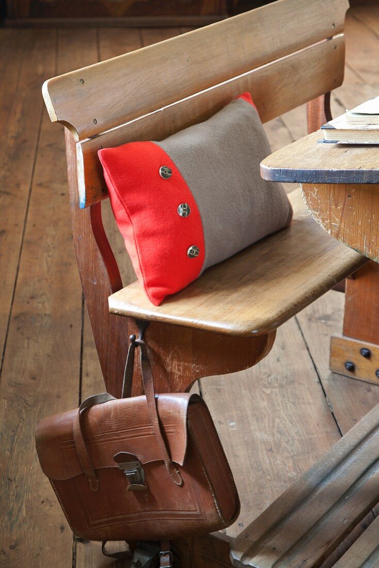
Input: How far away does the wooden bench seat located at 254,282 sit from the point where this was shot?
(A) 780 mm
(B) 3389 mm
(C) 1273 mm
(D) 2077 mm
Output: D
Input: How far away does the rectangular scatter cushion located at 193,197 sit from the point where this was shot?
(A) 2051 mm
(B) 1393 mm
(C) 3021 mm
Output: A
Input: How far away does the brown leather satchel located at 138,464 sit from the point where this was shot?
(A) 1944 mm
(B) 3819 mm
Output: A
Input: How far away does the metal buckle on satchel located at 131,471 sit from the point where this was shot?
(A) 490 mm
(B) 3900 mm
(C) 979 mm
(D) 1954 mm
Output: D
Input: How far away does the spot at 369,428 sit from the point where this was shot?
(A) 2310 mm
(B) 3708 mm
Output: A
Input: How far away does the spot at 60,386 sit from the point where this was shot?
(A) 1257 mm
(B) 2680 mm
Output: B
